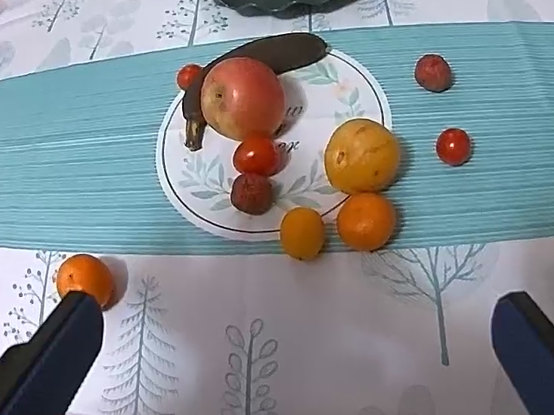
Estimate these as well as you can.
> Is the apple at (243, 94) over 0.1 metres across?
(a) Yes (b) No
b
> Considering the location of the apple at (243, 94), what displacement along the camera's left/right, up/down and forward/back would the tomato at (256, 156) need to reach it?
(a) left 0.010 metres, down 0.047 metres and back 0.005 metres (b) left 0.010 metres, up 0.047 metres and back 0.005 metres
b
